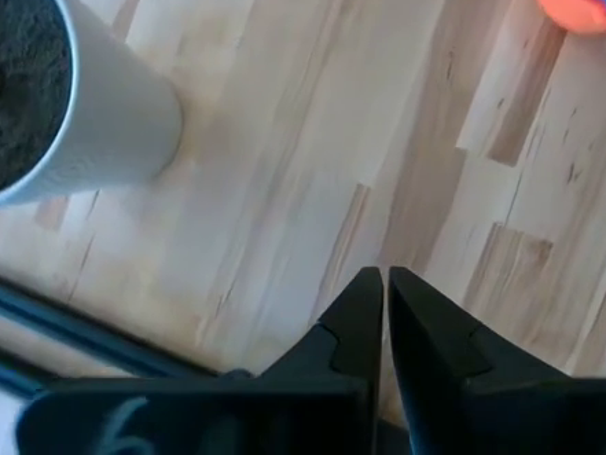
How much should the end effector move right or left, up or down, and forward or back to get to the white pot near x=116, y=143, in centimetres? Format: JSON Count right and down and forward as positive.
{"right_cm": -14.1, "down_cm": -0.6, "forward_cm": 15.1}

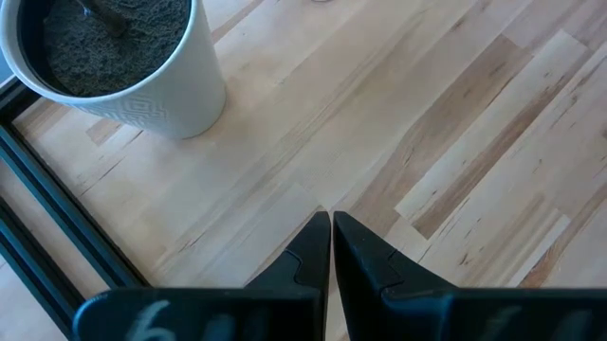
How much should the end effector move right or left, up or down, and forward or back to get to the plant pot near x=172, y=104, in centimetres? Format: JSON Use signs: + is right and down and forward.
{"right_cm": -11.2, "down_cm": -2.5, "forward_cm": 13.8}

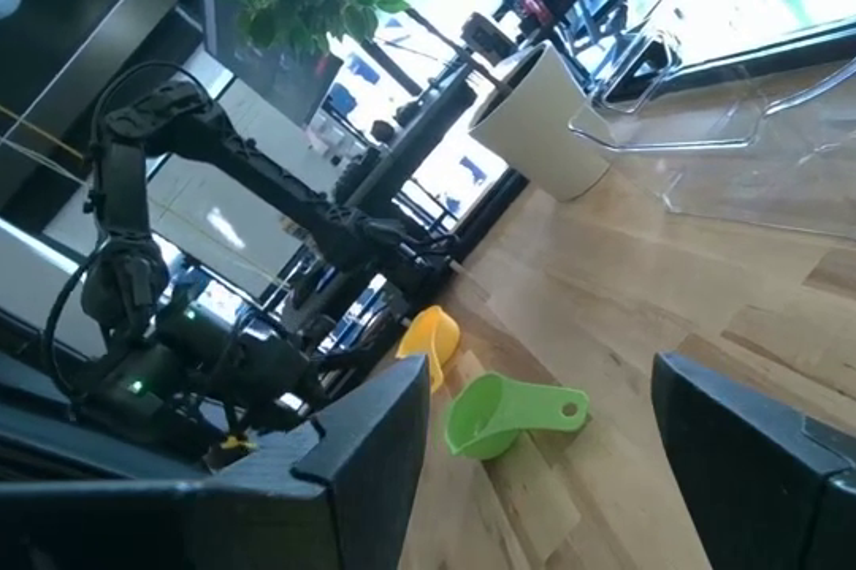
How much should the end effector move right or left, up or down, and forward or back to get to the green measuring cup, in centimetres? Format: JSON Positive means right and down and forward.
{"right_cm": -0.7, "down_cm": 15.4, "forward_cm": 21.9}

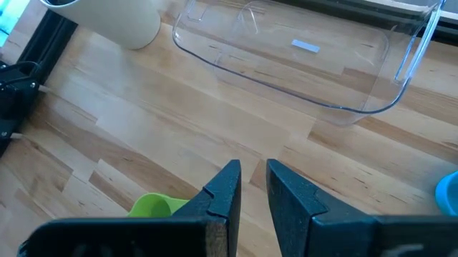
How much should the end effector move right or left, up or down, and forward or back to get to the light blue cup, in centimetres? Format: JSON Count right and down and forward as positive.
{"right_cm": 20.8, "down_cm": 9.4, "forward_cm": 10.3}

